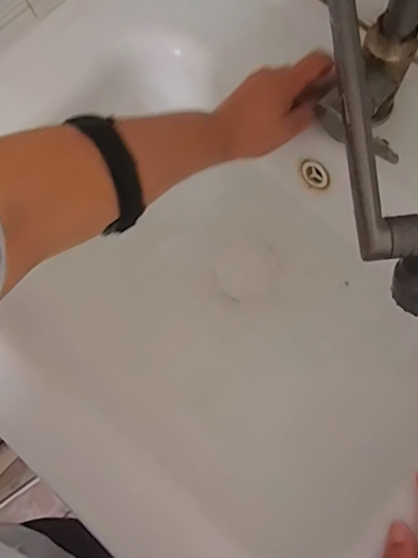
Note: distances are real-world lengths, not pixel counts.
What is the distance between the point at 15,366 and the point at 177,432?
0.541 ft

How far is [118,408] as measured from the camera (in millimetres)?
464

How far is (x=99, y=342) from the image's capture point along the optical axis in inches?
18.32

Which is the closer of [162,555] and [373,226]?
[373,226]

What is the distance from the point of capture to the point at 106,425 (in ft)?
1.50

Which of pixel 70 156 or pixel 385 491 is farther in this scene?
pixel 385 491

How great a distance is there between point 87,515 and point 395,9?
0.48 metres

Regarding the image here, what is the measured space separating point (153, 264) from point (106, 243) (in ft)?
0.17

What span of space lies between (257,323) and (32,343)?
21.8 centimetres

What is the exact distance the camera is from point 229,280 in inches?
19.09

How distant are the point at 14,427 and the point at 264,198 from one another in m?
0.32

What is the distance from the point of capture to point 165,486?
0.44m

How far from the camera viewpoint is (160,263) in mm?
472

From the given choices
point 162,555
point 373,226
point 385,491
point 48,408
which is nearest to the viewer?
point 373,226

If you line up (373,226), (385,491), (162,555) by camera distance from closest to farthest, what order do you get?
1. (373,226)
2. (385,491)
3. (162,555)

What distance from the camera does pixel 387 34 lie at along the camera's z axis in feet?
1.08

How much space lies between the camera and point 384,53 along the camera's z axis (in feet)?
1.11

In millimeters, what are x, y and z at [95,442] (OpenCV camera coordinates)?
(-108, 157, 452)

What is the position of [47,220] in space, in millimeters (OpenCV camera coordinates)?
(-97, -35, 285)

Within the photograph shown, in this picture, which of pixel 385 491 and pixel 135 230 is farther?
pixel 135 230

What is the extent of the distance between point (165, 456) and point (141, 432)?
3.3cm

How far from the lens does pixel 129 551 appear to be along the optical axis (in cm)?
41.3

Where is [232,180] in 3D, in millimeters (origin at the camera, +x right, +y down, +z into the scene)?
(24, -100, 466)
